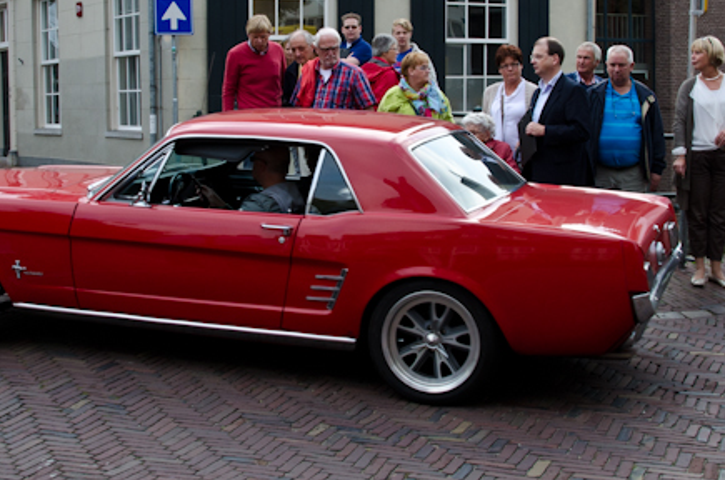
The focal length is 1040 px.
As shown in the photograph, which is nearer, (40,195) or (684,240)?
(40,195)

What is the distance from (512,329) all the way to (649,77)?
22.1 m

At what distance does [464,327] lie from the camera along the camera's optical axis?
5166mm

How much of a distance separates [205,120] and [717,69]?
13.7 ft

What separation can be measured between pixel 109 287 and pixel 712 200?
15.3 ft

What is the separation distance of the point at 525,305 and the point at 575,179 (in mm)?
2674

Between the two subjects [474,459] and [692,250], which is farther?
[692,250]

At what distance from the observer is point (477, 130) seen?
7163mm

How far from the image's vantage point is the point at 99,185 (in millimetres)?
5966

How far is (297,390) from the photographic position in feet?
17.7

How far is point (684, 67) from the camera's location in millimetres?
25725

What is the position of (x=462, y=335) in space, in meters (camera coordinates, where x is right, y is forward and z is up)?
(0.49, 5.16, -0.46)

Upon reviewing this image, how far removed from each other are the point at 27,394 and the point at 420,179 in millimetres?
2274

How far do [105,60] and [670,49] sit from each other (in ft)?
49.8

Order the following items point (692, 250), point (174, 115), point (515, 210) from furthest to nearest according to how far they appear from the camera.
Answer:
1. point (174, 115)
2. point (692, 250)
3. point (515, 210)

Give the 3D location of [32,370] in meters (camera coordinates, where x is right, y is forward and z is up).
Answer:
(-1.81, 5.77, -0.71)

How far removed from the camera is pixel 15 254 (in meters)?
5.99

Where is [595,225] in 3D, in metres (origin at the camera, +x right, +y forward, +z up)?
(1.12, 5.03, 0.07)

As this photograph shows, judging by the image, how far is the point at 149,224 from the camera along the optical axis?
18.5 feet

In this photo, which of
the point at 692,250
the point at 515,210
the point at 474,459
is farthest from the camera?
the point at 692,250

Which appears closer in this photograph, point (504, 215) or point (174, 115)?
point (504, 215)

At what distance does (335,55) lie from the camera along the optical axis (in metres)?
7.84

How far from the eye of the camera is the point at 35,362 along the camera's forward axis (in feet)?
19.5
